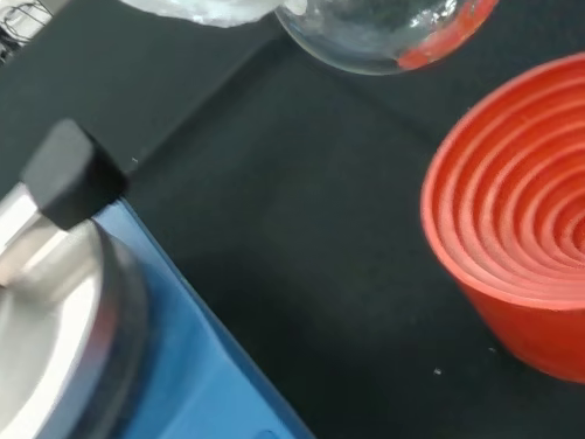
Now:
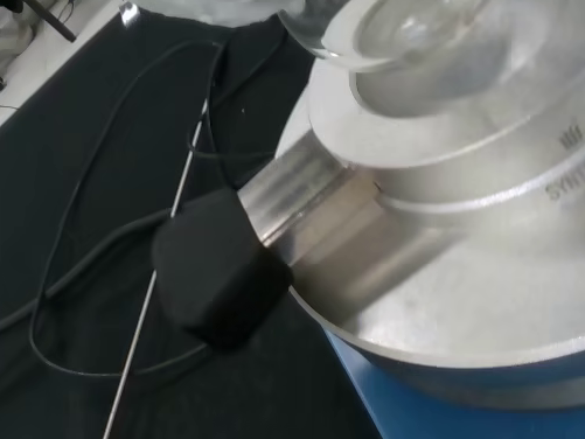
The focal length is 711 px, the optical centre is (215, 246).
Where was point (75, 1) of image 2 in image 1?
out of view
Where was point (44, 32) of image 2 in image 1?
out of view
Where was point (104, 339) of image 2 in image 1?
out of view
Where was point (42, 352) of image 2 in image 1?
out of view
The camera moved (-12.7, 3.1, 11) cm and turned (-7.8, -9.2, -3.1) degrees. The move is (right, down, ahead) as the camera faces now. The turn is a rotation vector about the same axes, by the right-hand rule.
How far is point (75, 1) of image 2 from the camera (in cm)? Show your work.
Same point in image 1: out of view, so can't triangulate
Depth by eye ≈ 305.0 cm
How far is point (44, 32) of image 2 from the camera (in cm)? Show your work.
Same point in image 1: out of view, so can't triangulate
Depth by eye ≈ 312.1 cm
